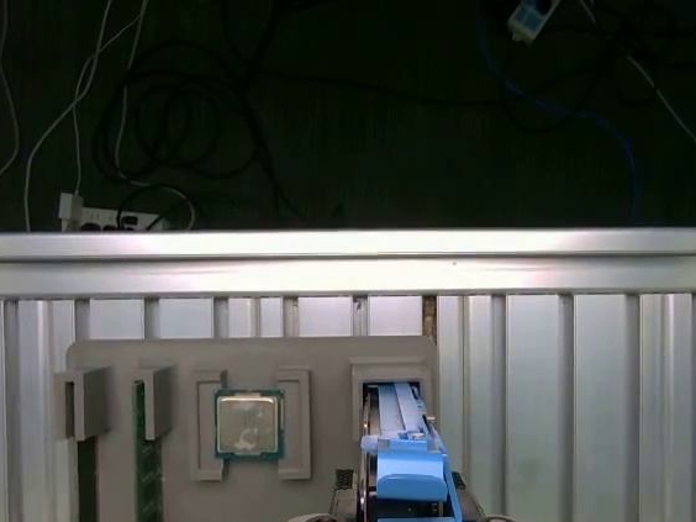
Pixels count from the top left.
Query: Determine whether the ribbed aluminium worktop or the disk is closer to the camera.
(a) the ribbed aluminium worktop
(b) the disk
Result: b
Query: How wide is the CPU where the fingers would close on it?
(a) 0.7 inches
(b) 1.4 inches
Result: b
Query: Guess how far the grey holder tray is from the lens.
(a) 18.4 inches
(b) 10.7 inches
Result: b
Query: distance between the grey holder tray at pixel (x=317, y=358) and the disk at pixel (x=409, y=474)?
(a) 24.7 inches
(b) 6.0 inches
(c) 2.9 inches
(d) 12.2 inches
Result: b
